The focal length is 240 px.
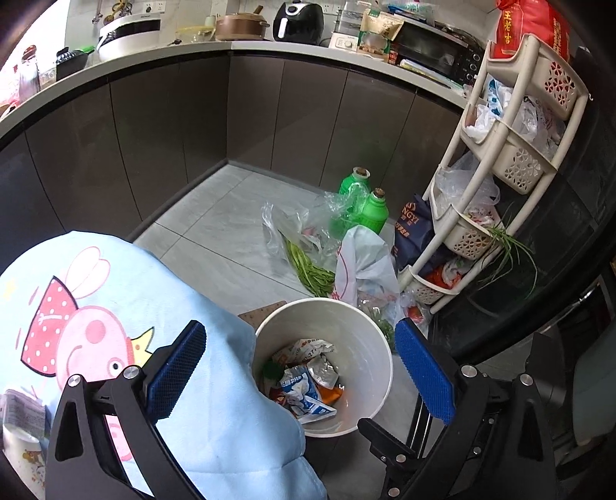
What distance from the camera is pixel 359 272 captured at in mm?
808

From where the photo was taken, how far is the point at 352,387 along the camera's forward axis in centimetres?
39.1

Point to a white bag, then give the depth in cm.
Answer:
(365,261), 79.9 cm

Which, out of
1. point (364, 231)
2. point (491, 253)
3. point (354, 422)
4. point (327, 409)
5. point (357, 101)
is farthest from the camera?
point (357, 101)

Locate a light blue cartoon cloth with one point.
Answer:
(127, 292)

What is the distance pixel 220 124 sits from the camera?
1124 millimetres

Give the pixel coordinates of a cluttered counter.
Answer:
[238, 46]

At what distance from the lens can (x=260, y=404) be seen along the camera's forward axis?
0.164m

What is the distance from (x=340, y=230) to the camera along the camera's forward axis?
33.23 inches

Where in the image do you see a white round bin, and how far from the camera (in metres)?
(379, 346), 0.321 metres

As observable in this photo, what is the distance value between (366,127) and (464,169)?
0.487 meters

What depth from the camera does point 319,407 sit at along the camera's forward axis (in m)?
0.348

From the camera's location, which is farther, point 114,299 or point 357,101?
point 357,101

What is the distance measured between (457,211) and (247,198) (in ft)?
3.273

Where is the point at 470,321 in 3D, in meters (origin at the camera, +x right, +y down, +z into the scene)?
(0.588, 0.220, 0.653)

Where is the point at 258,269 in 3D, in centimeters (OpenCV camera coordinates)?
(-17.6, 4.1, 94.2)

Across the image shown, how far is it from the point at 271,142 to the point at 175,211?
0.628 metres

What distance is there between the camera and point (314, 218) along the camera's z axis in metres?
0.916

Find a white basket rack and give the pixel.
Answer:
(512, 154)

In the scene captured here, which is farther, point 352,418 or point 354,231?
point 354,231

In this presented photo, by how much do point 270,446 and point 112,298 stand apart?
0.679 feet

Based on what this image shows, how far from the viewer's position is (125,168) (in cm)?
68.5
